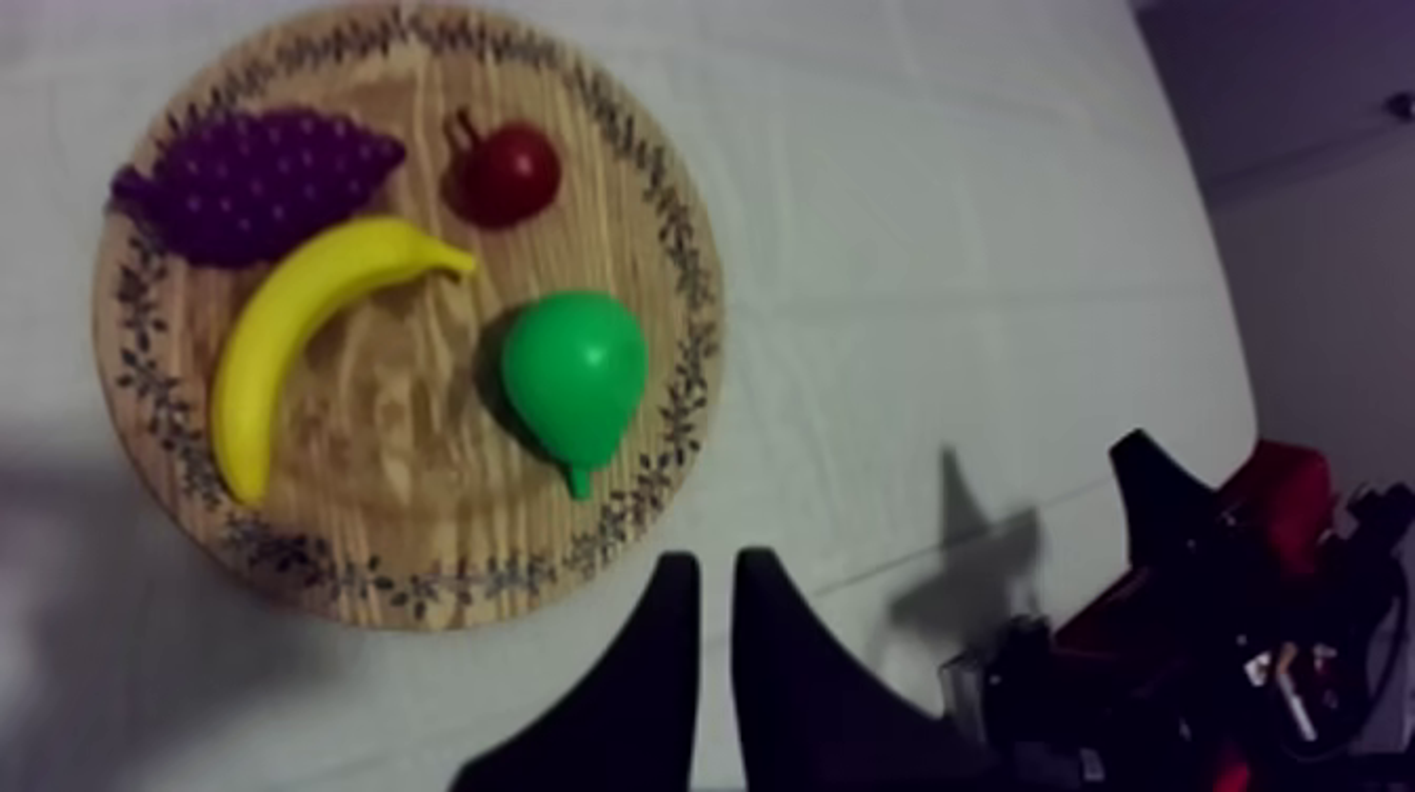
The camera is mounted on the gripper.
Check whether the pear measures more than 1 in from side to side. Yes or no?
Yes.
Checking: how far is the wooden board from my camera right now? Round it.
14 in.
